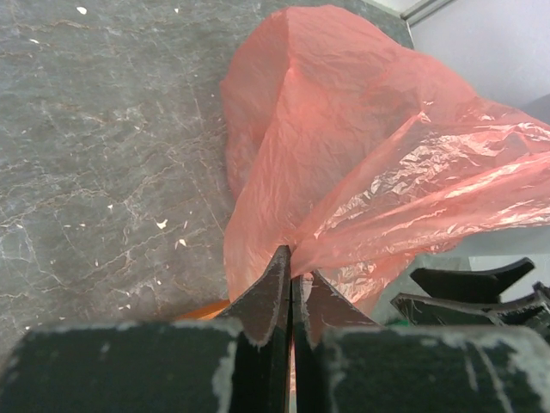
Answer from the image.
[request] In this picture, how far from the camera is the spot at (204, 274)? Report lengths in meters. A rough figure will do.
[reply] 0.36 m
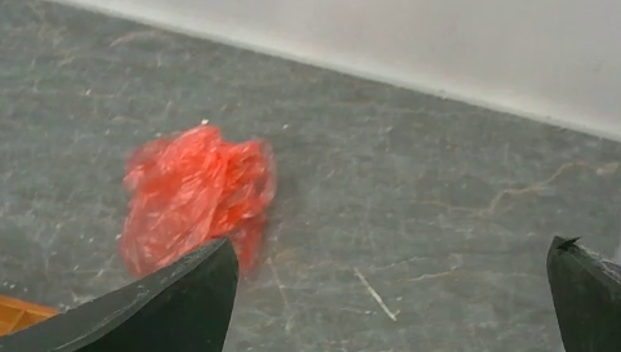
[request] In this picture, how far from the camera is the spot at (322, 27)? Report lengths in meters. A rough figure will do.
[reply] 0.76 m
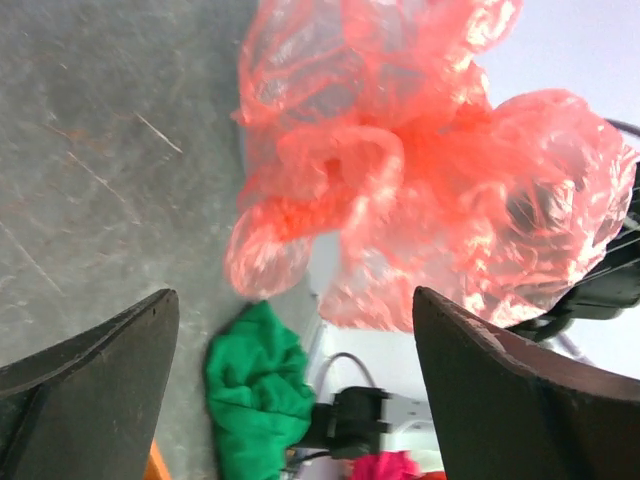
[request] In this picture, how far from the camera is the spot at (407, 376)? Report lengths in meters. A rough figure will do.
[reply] 0.94 m
